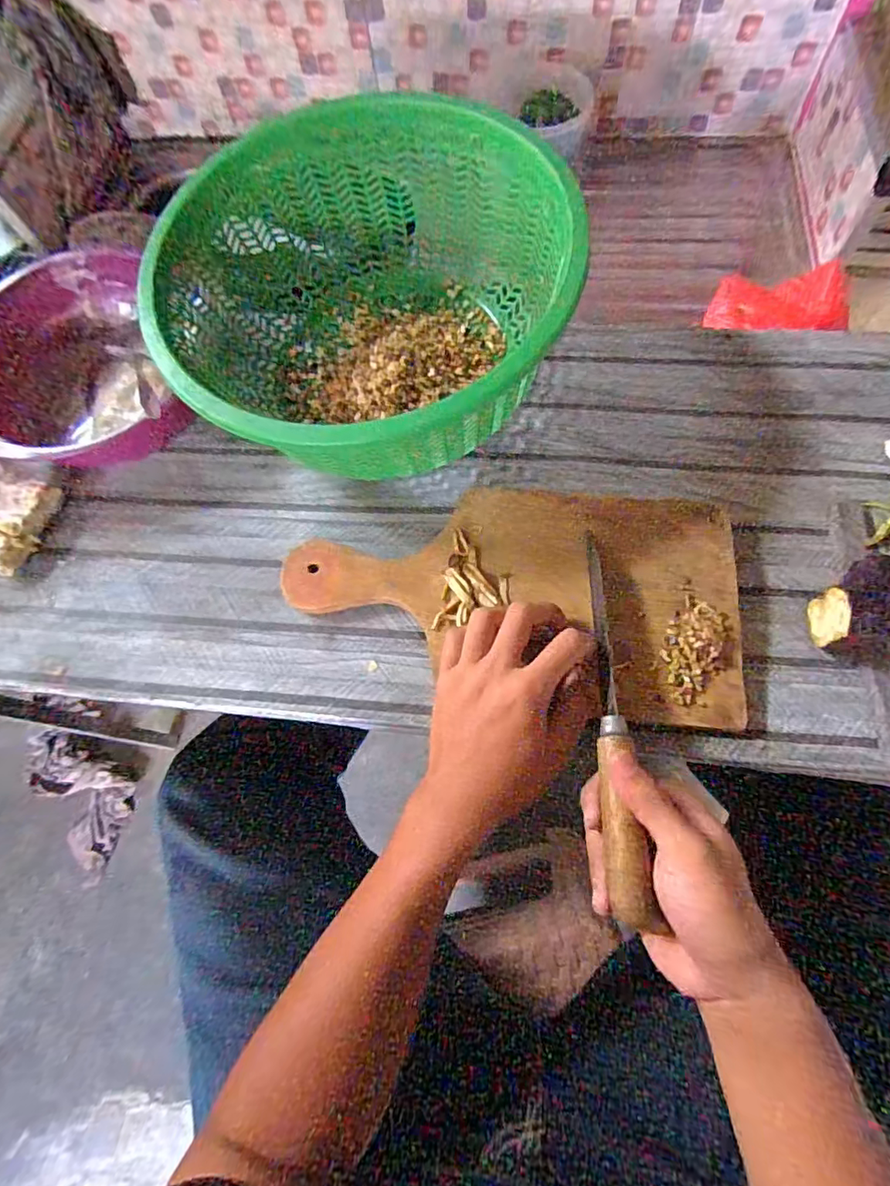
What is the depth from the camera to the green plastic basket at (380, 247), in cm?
45.0
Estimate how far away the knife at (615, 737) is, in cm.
35.0
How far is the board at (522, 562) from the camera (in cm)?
41.2
